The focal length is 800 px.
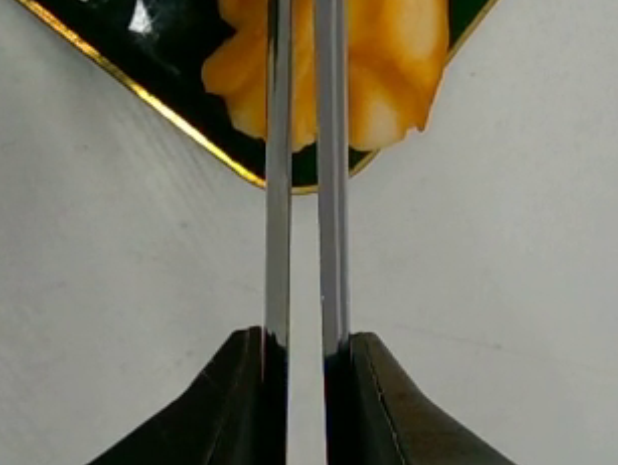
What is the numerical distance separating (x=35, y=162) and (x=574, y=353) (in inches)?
9.26

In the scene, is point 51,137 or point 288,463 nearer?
point 51,137

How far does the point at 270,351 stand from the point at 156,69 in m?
0.109

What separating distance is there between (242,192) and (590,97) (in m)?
0.141

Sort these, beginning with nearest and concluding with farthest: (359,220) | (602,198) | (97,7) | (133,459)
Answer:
(133,459)
(97,7)
(359,220)
(602,198)

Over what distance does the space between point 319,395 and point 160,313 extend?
2.79 inches

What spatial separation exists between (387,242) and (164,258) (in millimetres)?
80

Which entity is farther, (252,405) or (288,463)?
(288,463)

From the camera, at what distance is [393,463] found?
0.091 metres

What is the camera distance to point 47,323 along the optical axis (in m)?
0.237

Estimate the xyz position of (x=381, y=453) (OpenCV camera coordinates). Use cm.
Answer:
(0.9, 2.7, 9.7)

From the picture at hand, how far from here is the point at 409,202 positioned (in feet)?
0.911

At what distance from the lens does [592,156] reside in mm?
307

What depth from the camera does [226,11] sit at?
0.205m

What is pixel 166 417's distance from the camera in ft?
0.332

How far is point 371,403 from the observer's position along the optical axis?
10.9 centimetres

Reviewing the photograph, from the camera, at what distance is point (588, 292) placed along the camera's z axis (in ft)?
1.085

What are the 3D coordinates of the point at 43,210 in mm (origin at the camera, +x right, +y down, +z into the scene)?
(-76, -6, 225)

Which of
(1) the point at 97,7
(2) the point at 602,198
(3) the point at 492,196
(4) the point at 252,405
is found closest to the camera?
(4) the point at 252,405

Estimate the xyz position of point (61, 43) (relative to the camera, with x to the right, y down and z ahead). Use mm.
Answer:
(-67, -51, 213)

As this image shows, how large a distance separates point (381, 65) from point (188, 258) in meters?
0.086

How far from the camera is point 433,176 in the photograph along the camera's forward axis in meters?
0.278

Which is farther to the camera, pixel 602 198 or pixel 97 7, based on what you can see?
pixel 602 198
